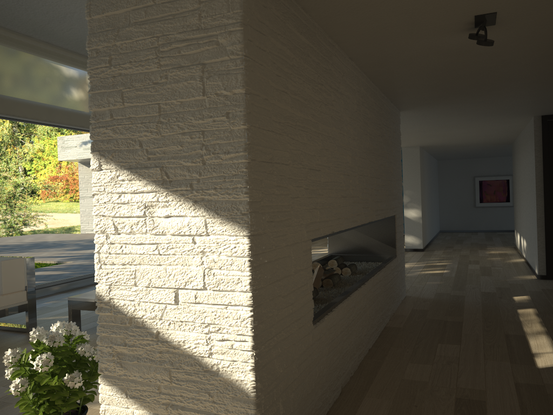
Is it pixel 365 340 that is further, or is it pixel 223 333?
pixel 365 340

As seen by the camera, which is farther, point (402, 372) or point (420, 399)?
point (402, 372)

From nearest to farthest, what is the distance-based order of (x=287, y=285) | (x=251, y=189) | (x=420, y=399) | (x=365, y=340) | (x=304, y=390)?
(x=251, y=189) → (x=287, y=285) → (x=304, y=390) → (x=420, y=399) → (x=365, y=340)

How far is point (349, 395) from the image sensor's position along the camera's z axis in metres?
2.59

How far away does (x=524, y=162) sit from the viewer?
699cm

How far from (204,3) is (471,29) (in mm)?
1601

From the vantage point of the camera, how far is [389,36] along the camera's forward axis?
2648 millimetres

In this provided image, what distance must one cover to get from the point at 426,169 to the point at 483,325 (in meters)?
6.47

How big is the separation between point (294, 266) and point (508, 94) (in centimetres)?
338

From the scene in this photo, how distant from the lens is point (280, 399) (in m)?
1.83

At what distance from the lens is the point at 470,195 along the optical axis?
41.7 feet

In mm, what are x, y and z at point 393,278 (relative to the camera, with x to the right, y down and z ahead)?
(1074, 706, 4377)

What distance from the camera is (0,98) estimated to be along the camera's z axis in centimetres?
521

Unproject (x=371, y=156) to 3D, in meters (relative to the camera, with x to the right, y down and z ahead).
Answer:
(0.71, -0.34, 3.58)

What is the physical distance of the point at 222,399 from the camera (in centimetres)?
169

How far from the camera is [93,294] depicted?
4.14 metres

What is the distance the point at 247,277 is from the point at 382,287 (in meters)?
2.43

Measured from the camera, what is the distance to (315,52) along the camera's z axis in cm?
237

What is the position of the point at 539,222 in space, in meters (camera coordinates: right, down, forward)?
(3.14, 0.25, 5.72)

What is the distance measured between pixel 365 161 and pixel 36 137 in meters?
4.21

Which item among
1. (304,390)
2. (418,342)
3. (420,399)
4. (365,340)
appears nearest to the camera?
(304,390)

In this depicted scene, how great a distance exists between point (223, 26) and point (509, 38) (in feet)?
6.25

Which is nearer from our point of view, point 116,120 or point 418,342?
point 116,120
